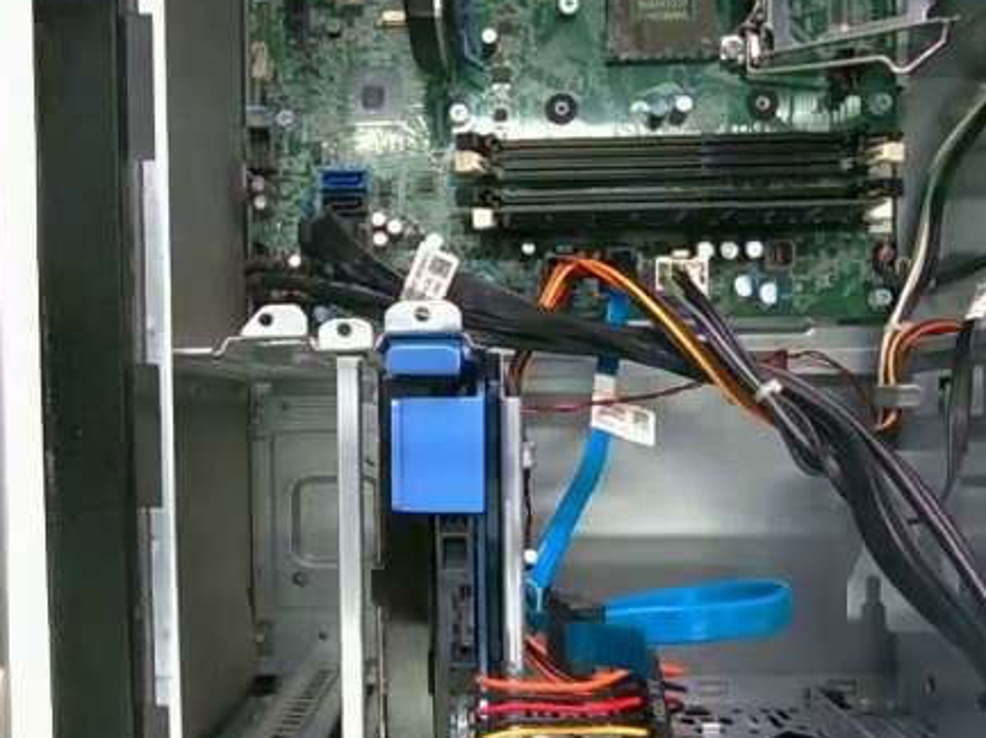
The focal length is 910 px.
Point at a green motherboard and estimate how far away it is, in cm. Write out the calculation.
Pixel: (574, 71)
Edges: (249, 108), (898, 108)
Span in pixels = 898 − 249 = 649 px
True span ≈ 24.3 cm
Distance = focal length × true span ÷ span in pixels = 910 × 24.3 ÷ 649 = 34.1 cm
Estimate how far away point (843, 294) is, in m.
0.339
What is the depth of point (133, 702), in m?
0.197
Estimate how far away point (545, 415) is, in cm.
35.8
